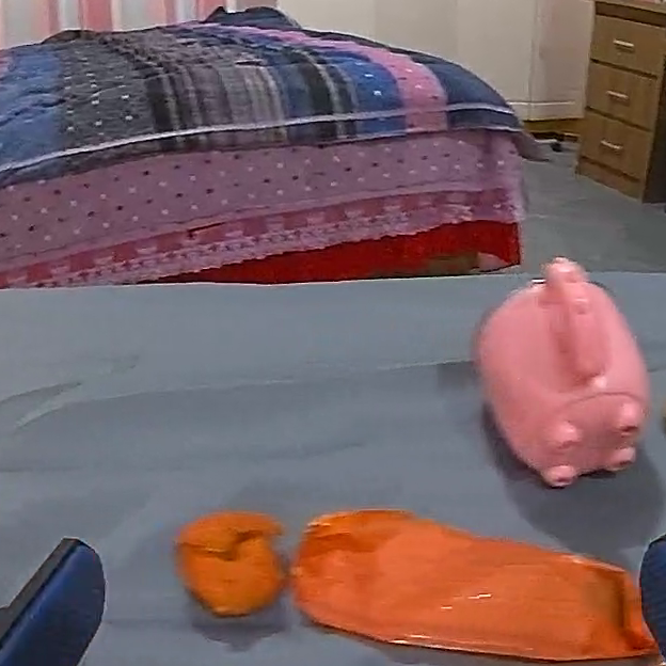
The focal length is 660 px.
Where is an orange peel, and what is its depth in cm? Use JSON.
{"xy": [231, 564], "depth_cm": 22.9}
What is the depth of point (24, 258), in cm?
96.8
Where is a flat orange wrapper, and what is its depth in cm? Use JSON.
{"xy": [465, 590], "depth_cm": 23.7}
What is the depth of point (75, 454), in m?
0.297
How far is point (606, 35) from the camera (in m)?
2.135
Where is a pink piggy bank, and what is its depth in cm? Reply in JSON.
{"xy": [567, 377], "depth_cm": 26.5}
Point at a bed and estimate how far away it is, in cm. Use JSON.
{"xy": [49, 163], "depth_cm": 91.9}
